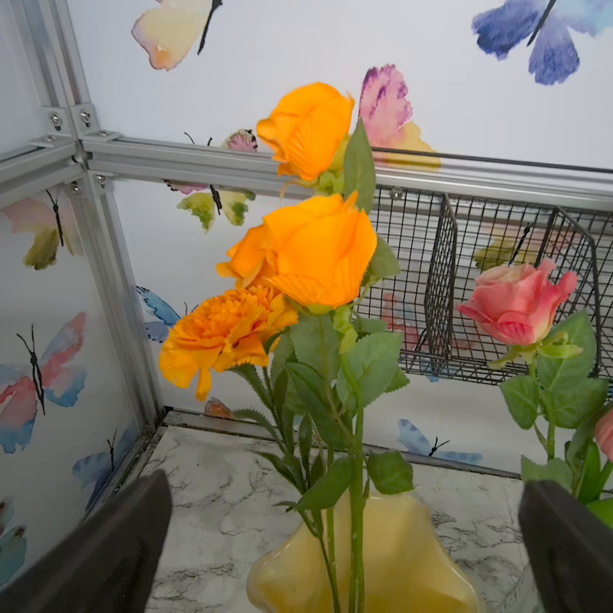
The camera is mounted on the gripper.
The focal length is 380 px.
Q1. Suppose the yellow ruffled vase gets flicked horizontally so it crosses the whole picture before leaving. Does it go right or left?
Options: left | right
A1. left

Q2. Is it false that the yellow ruffled vase sits right of the photo's centre?
Options: no | yes
A2. no

